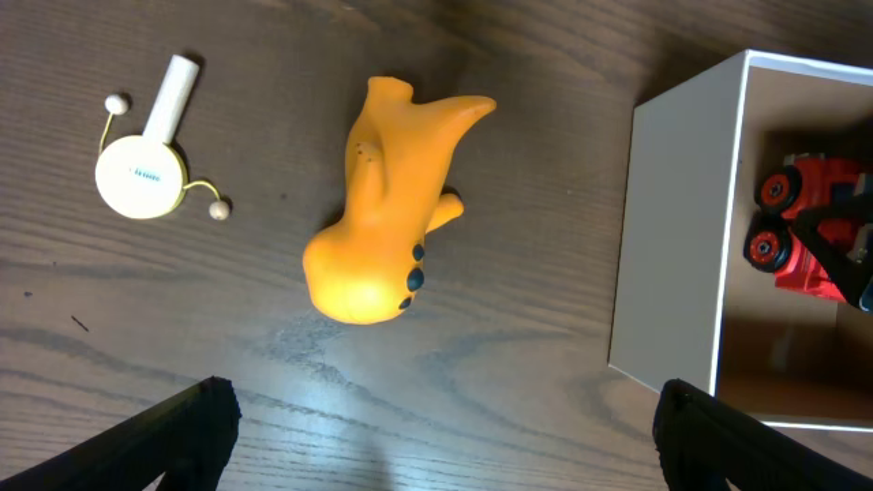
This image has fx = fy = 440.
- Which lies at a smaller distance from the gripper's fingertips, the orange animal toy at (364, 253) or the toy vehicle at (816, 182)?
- the orange animal toy
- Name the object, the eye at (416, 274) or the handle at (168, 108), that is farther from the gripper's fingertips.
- the handle
